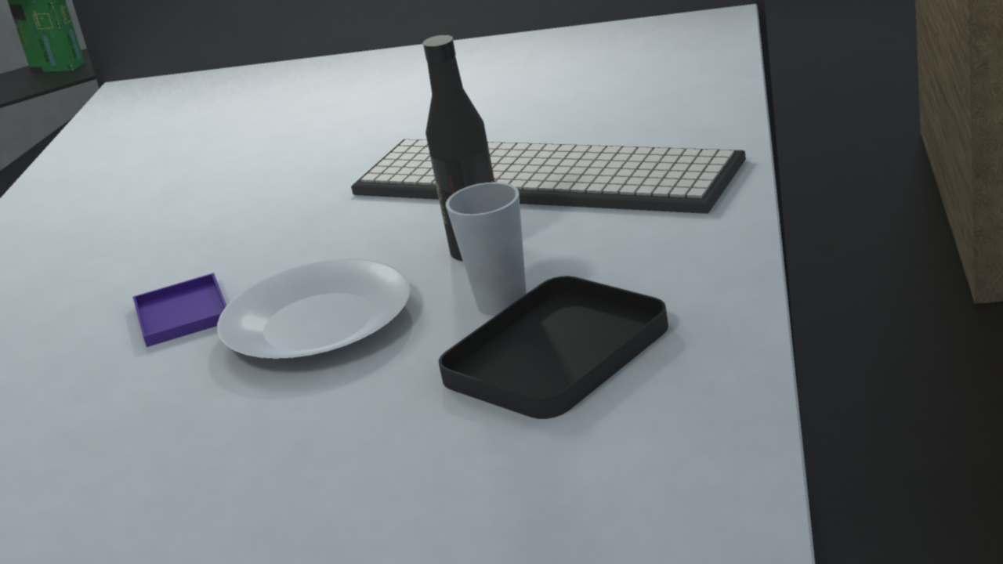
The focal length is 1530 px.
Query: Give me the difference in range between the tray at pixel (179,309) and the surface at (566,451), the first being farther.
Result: Looks like 0.33 m.
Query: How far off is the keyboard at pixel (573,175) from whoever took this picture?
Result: It's 1.68 m away.
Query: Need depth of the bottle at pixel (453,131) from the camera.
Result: Depth: 1.51 m.
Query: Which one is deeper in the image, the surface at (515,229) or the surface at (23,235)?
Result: The farther one is the surface at (23,235).
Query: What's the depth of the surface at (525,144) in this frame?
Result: It's roughly 1.78 m from the lens.
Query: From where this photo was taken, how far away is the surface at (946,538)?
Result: Approximately 2.33 m.
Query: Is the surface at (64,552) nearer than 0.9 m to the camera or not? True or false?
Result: false
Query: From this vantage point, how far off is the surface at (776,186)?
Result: Roughly 2.26 m.
